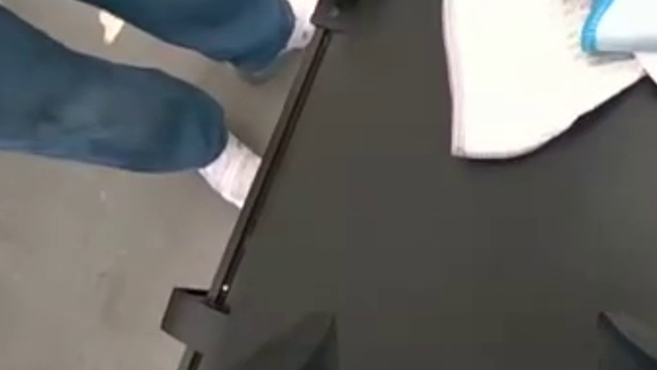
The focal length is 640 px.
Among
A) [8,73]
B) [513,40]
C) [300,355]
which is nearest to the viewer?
[300,355]

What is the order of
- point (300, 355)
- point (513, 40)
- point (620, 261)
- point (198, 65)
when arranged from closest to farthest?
point (300, 355) < point (620, 261) < point (513, 40) < point (198, 65)

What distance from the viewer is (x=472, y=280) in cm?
29.4

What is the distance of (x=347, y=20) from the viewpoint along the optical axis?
354mm

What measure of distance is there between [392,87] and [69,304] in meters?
1.302

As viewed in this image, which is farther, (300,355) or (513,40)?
(513,40)

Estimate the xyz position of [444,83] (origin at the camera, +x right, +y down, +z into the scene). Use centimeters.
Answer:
(6.0, -5.1, 32.0)

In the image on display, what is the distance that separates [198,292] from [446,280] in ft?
0.478

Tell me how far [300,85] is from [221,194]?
94.9cm

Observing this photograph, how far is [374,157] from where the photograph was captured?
1.083ft

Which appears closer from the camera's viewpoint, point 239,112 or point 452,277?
point 452,277

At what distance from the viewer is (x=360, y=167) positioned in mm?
333

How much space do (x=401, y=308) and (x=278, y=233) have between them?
82mm

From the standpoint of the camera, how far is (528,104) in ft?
0.927

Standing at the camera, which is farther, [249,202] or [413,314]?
[249,202]

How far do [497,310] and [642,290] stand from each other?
2.57 inches

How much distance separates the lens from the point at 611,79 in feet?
0.887

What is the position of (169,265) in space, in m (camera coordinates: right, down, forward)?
(-0.322, 0.168, 1.347)

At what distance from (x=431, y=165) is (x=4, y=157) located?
1.550 meters

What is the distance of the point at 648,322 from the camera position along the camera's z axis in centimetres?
25.5

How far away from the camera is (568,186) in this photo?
0.926 feet

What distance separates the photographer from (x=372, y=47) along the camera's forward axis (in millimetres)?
343

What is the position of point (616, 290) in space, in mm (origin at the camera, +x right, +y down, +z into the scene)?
(128, 47, 264)
